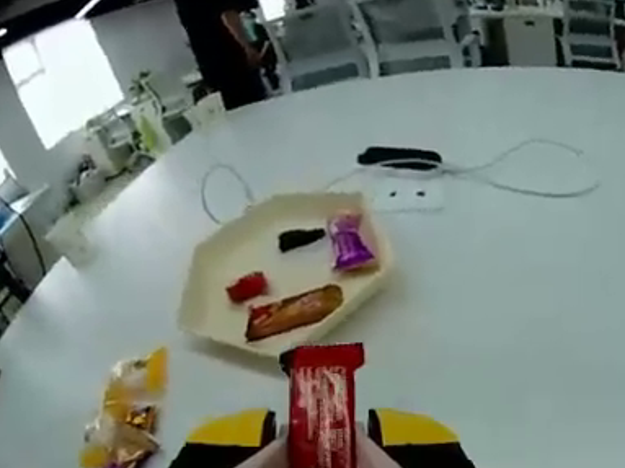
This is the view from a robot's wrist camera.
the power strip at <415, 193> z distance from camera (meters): 0.37
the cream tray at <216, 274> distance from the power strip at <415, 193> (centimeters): 24
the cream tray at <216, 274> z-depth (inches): 14
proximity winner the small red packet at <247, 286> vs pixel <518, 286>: pixel <518, 286>
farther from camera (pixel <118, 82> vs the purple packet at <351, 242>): pixel <118, 82>
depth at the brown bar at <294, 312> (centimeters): 27
